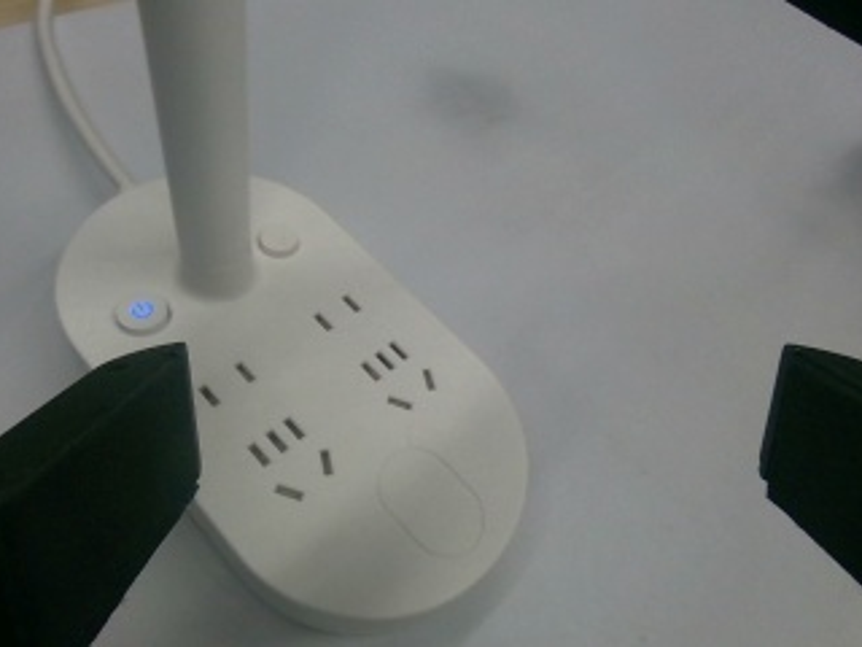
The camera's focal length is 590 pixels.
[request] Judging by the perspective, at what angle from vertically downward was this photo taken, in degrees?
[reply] About 35°.
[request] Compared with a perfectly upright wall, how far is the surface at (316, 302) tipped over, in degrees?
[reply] About 90°.
